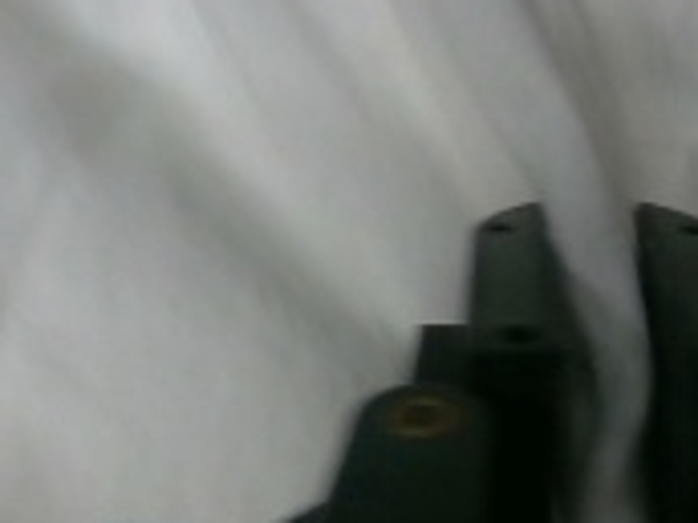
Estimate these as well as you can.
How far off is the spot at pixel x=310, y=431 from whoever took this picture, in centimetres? The depth of the spot at pixel x=310, y=431 is 9.9 centimetres.
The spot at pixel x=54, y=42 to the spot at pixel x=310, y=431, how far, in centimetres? From the spot at pixel x=54, y=42 to the spot at pixel x=310, y=431 it is 7.6 centimetres.
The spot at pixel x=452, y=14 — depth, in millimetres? In camera coordinates, the spot at pixel x=452, y=14 has a depth of 119 millimetres.
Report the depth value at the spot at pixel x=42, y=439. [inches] The distance between the lens and the spot at pixel x=42, y=439 is 4.2 inches.
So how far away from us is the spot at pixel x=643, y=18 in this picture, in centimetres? Measured from the camera, the spot at pixel x=643, y=18 is 11.3 centimetres away.
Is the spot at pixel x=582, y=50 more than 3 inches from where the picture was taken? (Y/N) Y
